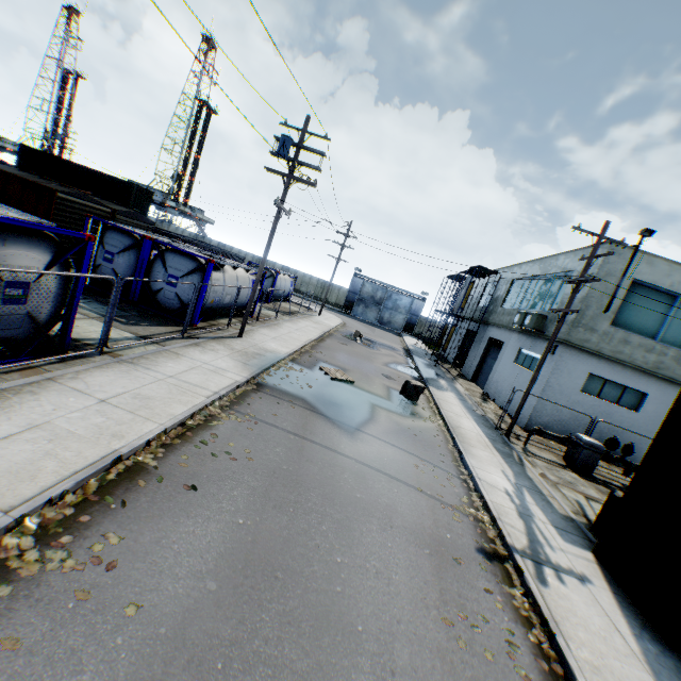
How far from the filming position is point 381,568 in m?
5.64

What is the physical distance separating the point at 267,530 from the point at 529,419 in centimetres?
1613

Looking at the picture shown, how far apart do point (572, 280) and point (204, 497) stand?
52.7 feet

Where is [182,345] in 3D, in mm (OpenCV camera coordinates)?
(-5605, 170, 12078)

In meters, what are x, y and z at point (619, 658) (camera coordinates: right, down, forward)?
(4.36, 4.96, 5.32)

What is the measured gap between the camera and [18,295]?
6.50 m

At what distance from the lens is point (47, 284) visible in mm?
6973

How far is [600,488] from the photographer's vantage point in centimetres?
1300

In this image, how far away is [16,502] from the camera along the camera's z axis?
4309 mm

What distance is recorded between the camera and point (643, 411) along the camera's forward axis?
16.7 meters

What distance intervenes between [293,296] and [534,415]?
36.7m

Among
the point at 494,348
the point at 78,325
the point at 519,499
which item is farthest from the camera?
the point at 494,348

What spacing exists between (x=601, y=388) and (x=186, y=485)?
19219 mm

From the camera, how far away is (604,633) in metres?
5.71

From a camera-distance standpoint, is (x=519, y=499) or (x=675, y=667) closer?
(x=675, y=667)

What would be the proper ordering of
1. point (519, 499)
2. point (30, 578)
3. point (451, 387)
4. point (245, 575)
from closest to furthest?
point (30, 578), point (245, 575), point (519, 499), point (451, 387)

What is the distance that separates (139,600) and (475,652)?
14.7 feet

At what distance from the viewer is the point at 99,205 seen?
1784 centimetres

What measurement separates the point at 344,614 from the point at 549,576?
4642 mm

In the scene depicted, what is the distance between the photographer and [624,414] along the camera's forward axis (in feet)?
55.3

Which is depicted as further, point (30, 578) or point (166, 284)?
point (166, 284)

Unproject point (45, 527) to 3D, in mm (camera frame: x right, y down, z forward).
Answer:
(-3767, 2382, 4344)

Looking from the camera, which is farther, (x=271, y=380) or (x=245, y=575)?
(x=271, y=380)
